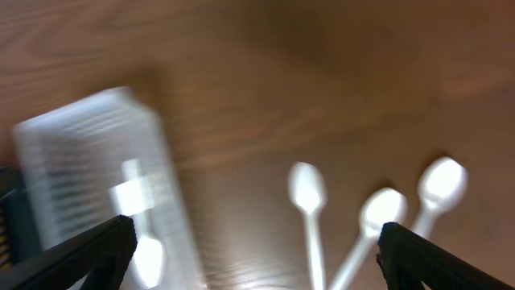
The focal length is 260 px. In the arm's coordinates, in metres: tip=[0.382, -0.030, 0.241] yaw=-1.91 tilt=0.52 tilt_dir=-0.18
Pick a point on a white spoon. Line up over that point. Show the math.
White spoon: pixel (383, 209)
Where the gripper would land: (272, 187)
Offset right in the image ≈ 0.138 m
Offset up in the image ≈ -0.024 m
Image right, in the arm's axes = (cos(yaw), sin(yaw)) = (cos(-1.91), sin(-1.91)) = (-0.333, -0.943)
Image up, in the arm's axes = (-sin(yaw), cos(yaw)) = (0.943, -0.333)
Move = offset right × image right + offset up × image up = 0.138 × (-0.333, -0.943) + (-0.024) × (0.943, -0.333) = (-0.069, -0.122) m
Target = tip + move = (0.382, -0.030) + (-0.069, -0.122) = (0.313, -0.152) m
Length of the move = √((-0.069)² + (-0.122)²) = 0.140 m
Lined up before moving (within 0.02 m)? 0.140 ≥ 0.02, so no
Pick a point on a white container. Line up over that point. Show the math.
White container: pixel (77, 141)
Where the gripper would land: (272, 187)
Offset right in the image ≈ -0.267 m
Offset up in the image ≈ 0.060 m
Image right, in the arm's axes = (cos(yaw), sin(yaw)) = (cos(-1.91), sin(-1.91)) = (-0.333, -0.943)
Image up, in the arm's axes = (-sin(yaw), cos(yaw)) = (0.943, -0.333)
Move = offset right × image right + offset up × image up = -0.267 × (-0.333, -0.943) + 0.060 × (0.943, -0.333) = (0.145, 0.232) m
Target = tip + move = (0.382, -0.030) + (0.145, 0.232) = (0.527, 0.202) m
Length of the move = √(0.145² + 0.232²) = 0.274 m
Lined up before moving (within 0.02 m)? 0.274 ≥ 0.02, so no
